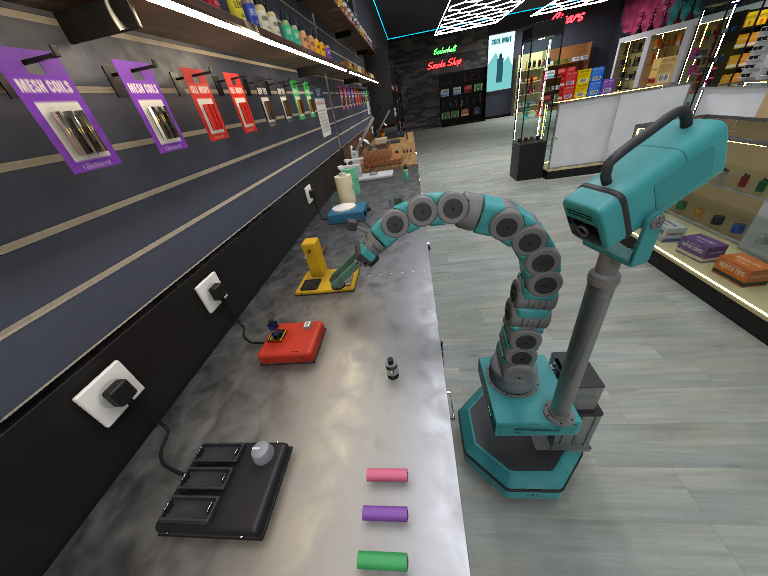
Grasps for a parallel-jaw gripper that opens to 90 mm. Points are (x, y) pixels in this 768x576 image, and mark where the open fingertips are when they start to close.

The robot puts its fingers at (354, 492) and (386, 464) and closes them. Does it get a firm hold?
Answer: No

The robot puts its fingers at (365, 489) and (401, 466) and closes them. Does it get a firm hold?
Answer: No

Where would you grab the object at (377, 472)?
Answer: [[387, 491], [388, 464]]

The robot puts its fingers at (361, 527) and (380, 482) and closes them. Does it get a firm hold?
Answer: No

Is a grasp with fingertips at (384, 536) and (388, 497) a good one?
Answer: Yes

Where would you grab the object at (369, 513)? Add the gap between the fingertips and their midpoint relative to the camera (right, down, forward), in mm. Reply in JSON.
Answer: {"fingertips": [[386, 500], [386, 532]], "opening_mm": 38, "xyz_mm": [4, 328, 407]}

